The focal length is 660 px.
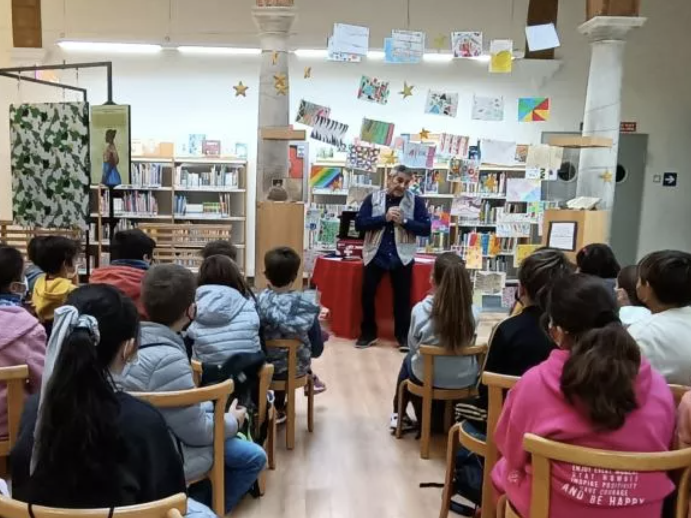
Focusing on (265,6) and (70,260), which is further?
(265,6)

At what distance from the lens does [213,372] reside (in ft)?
9.05

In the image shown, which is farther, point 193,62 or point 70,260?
point 193,62

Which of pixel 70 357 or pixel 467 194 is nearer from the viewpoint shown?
pixel 70 357

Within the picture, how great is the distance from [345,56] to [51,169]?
261cm

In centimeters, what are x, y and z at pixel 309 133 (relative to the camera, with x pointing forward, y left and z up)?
(767, 42, 147)

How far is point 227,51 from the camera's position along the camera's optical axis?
841 centimetres

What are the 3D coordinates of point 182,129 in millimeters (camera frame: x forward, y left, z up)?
(8566, 2120, 1689)

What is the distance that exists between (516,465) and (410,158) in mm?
4735

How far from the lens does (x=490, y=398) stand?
214 centimetres

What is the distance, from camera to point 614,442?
165 centimetres

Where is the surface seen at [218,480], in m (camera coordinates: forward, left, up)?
(2.27, 0.44, -0.76)

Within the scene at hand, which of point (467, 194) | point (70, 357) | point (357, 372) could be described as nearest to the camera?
point (70, 357)

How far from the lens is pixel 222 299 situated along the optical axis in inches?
115

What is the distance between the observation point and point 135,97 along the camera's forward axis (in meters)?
8.48

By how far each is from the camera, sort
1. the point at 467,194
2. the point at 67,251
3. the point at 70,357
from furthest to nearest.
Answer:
the point at 467,194 > the point at 67,251 > the point at 70,357

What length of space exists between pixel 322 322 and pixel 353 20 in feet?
14.3

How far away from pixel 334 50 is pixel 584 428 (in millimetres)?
4706

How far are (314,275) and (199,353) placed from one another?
3.08 meters

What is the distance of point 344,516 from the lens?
2.82 meters

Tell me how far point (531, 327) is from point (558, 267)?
32 cm

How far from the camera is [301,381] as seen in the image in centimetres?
349

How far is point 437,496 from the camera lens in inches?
119
